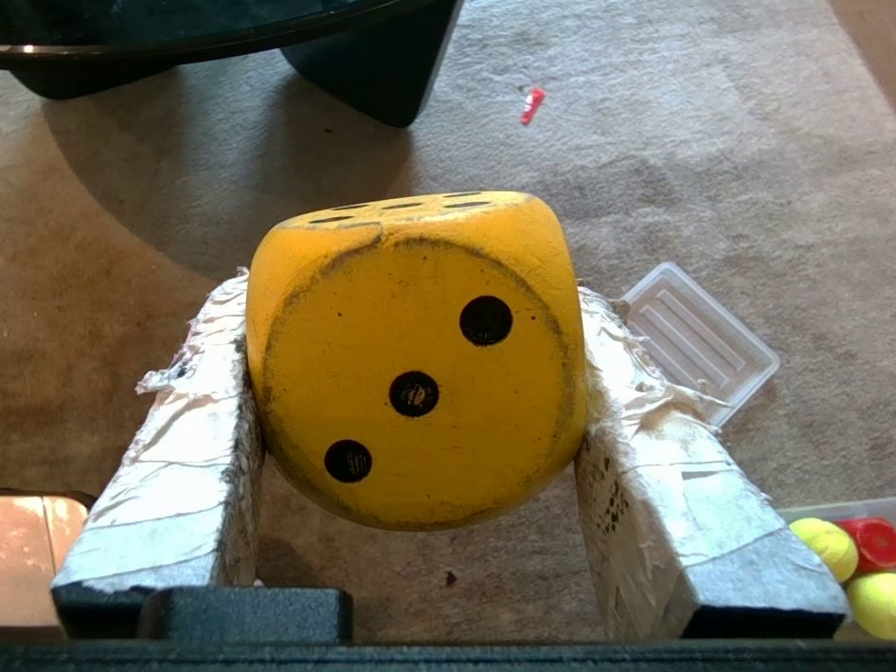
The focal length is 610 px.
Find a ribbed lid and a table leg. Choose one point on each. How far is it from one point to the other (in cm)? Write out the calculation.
Ribbed lid: at (698, 336), depth ≈ 75.4 cm
Table leg: at (376, 64), depth ≈ 80.9 cm
Difference in the image plane ≈ 53.8 cm
Depth difference = 80.9 − 75.4 = 5.5 cm
Distance = √(difference in the image plane² + depth difference²) = √(53.8² + 5.5²) = 54.1 cm
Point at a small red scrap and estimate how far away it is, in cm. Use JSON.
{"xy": [531, 106], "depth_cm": 90.8}
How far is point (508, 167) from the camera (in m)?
0.866
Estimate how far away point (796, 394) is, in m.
0.714
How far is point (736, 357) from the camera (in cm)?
73.7
